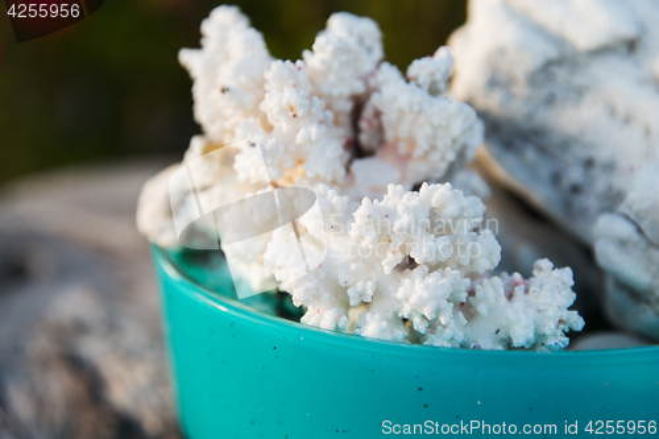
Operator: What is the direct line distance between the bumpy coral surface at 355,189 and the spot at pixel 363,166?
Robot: 5 millimeters.
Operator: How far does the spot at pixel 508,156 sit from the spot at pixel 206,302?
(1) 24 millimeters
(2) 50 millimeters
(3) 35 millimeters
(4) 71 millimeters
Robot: 4
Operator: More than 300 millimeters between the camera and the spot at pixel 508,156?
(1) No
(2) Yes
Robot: 1
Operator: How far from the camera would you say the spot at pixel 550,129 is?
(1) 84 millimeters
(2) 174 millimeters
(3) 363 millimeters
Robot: 2
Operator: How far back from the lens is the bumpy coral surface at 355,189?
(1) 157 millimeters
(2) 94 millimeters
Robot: 1
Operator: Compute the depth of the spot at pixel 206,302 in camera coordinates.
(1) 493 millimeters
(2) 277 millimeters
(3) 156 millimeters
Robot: 3
